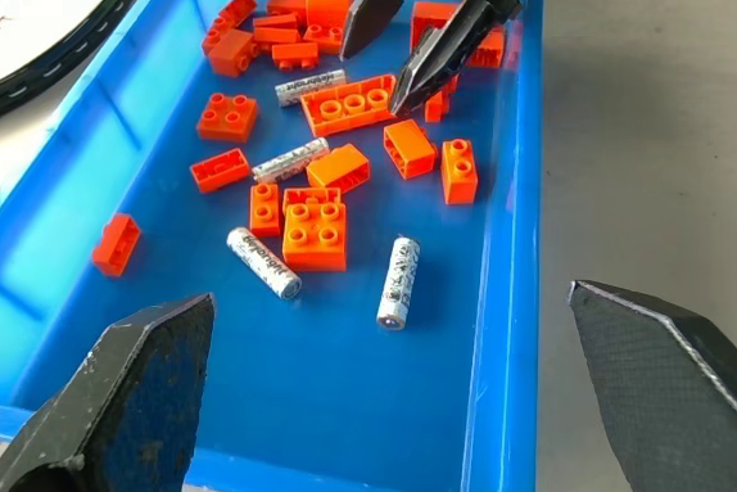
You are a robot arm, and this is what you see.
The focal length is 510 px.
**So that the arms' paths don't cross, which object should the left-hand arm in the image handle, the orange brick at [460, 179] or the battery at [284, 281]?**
the battery

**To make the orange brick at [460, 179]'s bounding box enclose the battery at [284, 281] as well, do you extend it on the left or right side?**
left

